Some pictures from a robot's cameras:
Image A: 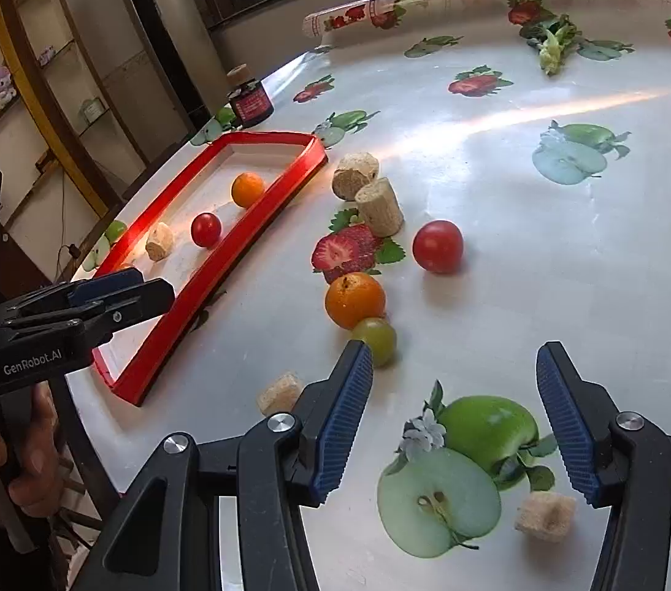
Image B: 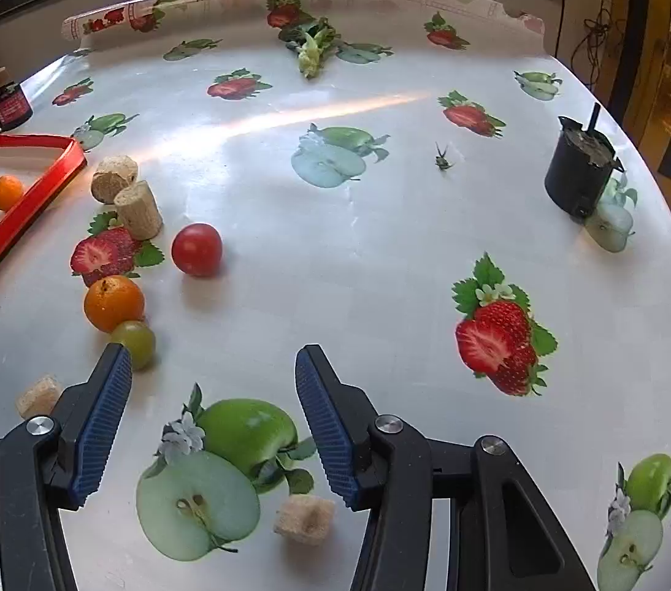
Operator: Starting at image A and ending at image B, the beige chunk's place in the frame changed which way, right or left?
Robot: Left.
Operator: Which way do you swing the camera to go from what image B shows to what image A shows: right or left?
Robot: Left.
